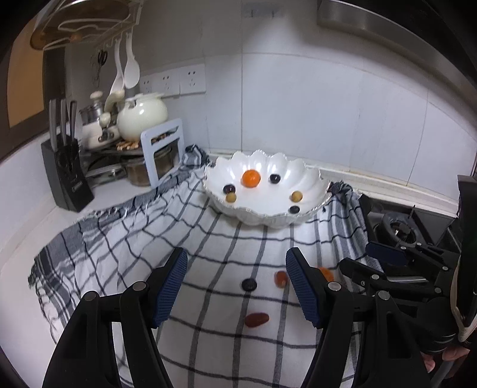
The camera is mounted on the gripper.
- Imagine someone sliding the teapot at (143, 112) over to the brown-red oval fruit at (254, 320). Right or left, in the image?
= right
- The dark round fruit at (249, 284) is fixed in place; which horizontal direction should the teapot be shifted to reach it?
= right
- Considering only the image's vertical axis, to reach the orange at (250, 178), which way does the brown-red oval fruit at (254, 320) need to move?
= up
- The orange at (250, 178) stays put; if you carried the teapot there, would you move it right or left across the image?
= right
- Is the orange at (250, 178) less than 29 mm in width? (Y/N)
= N
